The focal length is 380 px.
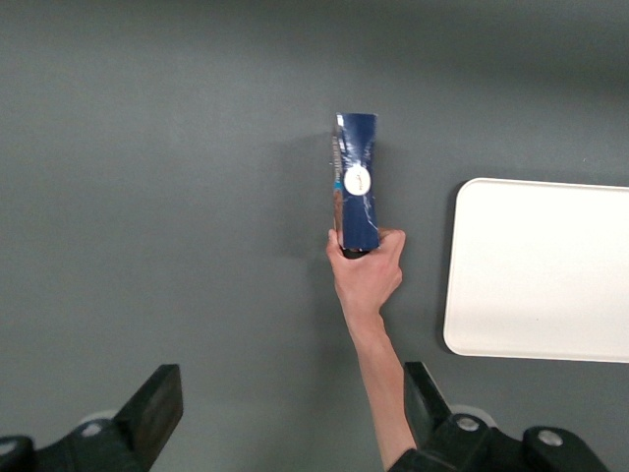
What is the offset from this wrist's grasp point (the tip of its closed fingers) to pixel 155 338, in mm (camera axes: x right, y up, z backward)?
(-216, -86, -374)

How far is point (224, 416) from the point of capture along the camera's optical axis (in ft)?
1.863

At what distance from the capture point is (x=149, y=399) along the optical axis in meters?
0.123

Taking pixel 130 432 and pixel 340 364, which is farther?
pixel 340 364

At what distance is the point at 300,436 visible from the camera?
1.904 ft

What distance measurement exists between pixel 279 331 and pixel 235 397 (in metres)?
0.123

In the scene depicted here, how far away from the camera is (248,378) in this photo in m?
0.559

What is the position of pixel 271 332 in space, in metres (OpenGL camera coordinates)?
(-0.065, -0.132, -0.547)

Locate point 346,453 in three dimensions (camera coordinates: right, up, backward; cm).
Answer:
(4.5, -33.0, -58.8)

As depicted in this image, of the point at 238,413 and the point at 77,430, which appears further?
the point at 238,413

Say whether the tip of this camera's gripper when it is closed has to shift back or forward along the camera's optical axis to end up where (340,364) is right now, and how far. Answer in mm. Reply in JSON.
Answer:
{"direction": "forward", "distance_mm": 397}

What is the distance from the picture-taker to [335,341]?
0.554m

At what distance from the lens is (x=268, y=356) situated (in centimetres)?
55.4

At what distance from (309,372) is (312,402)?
50 mm

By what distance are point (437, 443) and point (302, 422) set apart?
1.759 ft

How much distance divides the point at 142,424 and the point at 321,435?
1.726ft

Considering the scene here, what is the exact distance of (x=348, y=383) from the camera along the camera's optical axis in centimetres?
56.6

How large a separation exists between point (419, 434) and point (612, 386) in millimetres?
605

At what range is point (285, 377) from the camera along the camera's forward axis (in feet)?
1.843

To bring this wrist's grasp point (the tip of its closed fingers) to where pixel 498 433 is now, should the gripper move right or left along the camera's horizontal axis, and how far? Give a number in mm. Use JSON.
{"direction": "right", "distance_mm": 63}

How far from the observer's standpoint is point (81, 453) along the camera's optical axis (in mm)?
92

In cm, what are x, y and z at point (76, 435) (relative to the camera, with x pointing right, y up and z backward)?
(-6.5, -5.2, -10.2)

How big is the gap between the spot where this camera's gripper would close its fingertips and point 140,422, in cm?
6.3

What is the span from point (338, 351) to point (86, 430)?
47.6cm

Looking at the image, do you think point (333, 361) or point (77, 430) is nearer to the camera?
point (77, 430)
